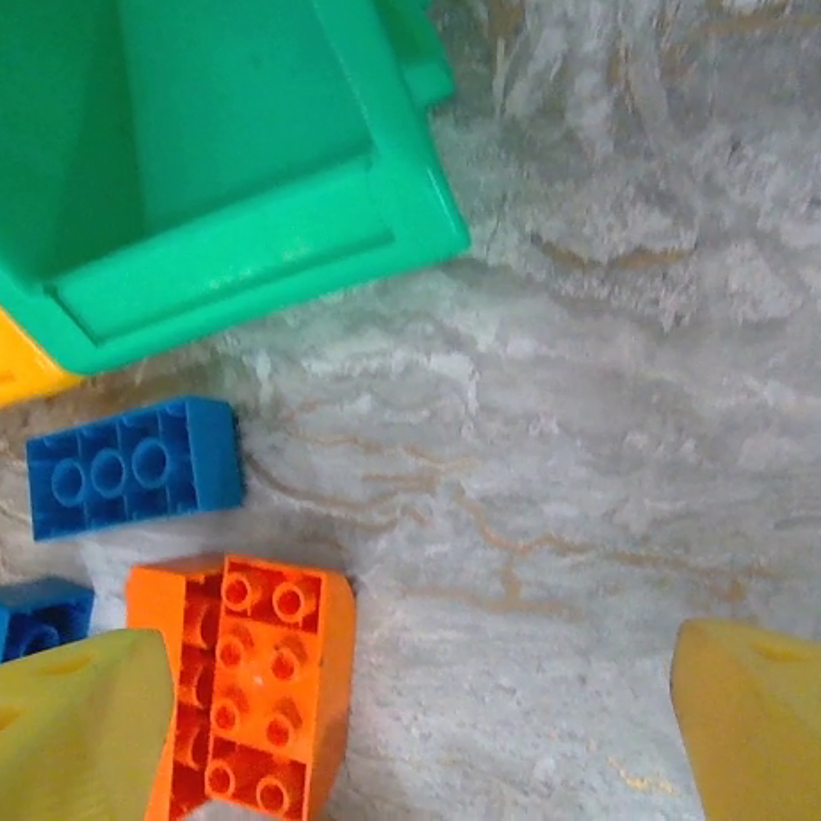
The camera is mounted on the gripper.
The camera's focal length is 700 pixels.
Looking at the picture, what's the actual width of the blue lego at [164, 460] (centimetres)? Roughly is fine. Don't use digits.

three centimetres

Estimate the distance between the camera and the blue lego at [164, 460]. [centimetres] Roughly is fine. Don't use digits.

twenty centimetres

